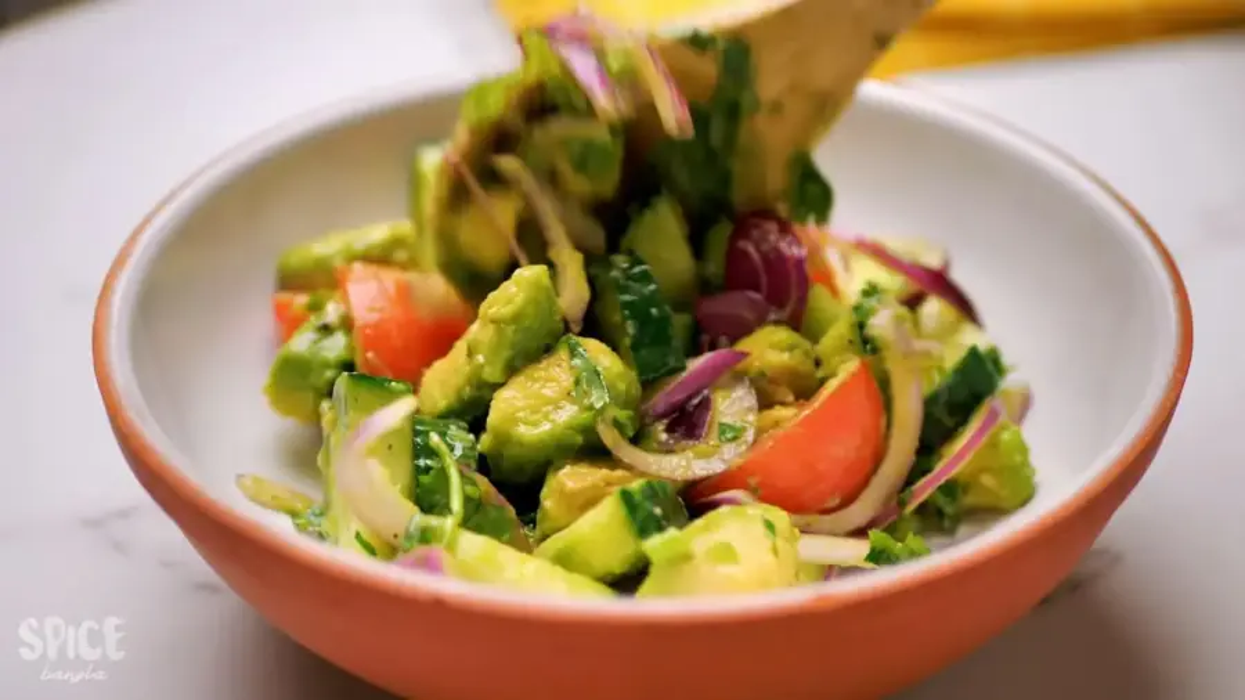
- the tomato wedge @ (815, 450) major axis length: 4.3 cm
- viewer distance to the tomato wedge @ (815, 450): 37.9 cm
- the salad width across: 15.9 cm
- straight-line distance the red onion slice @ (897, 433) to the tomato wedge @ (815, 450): 2.4 cm
